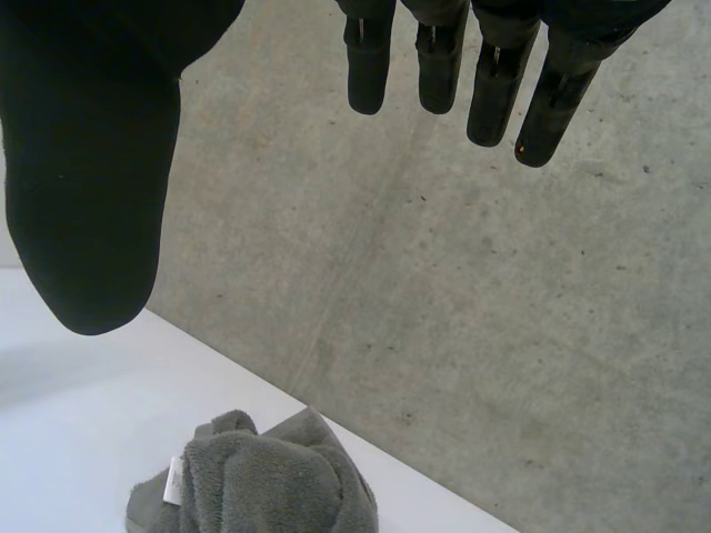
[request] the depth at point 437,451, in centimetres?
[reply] 73.5 centimetres
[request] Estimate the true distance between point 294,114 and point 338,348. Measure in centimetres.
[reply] 43.9 centimetres
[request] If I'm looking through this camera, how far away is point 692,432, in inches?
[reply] 24.8 inches
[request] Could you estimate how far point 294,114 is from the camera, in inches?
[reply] 32.2 inches
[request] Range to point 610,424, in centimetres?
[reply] 66.1 centimetres
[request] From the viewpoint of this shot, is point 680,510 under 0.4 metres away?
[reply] No
